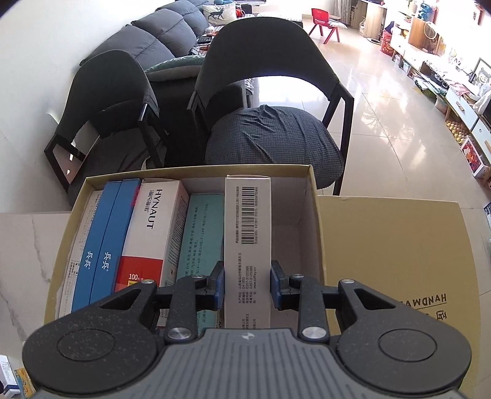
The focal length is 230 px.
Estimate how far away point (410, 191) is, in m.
1.179
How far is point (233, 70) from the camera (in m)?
0.748
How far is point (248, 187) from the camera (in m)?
0.138
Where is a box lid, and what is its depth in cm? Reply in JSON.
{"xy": [406, 248], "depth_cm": 21.8}
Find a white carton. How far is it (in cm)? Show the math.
Position in the image: (248, 194)
Edges: (224, 252), (271, 252)
Apparent span = 271 - 224 = 47 px
Physical span ≈ 2.7 cm
Depth = focal length · physical span / apparent span = 230 · 2.7 / 47 = 13.2 cm
